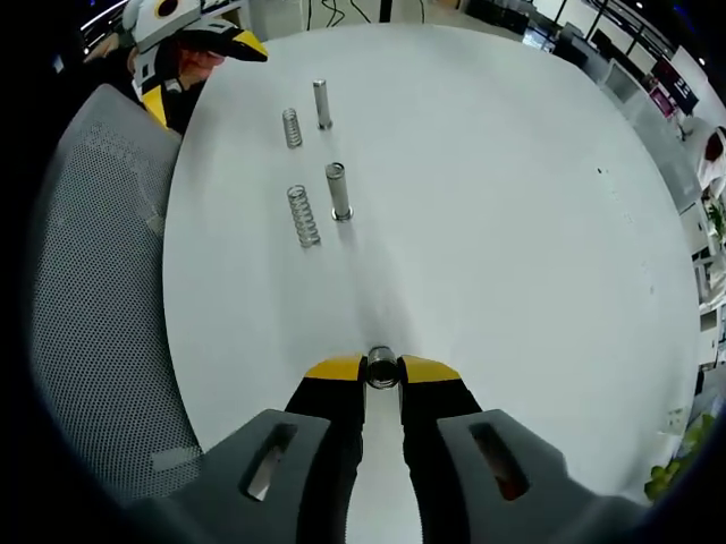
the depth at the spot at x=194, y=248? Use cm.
approximately 17.1 cm
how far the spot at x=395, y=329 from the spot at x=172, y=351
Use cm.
approximately 18.2 cm
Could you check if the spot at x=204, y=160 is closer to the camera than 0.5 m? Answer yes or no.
yes
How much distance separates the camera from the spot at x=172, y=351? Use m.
approximately 0.137 m
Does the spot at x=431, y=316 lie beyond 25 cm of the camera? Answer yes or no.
no
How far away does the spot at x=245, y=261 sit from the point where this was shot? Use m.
approximately 0.170 m
